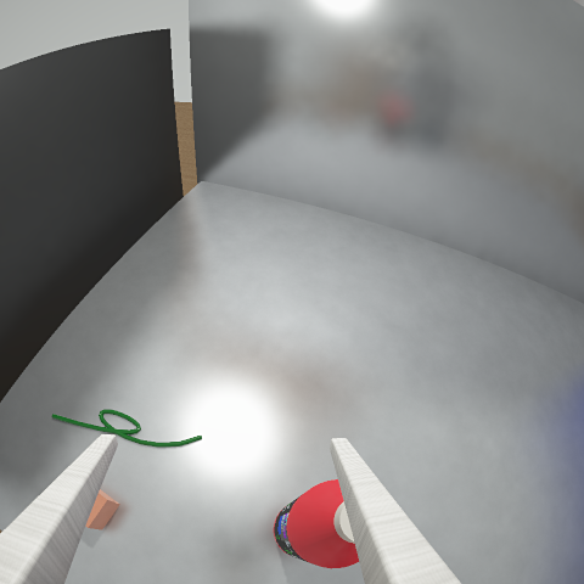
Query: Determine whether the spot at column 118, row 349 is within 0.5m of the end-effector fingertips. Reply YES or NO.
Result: YES.
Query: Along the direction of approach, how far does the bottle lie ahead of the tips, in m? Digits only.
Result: 0.032
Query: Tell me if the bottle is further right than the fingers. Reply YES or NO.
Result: YES.
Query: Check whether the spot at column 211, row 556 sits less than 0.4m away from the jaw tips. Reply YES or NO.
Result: YES.
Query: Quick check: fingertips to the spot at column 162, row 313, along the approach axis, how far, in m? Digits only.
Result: 0.372
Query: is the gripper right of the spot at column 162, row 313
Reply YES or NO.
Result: YES.
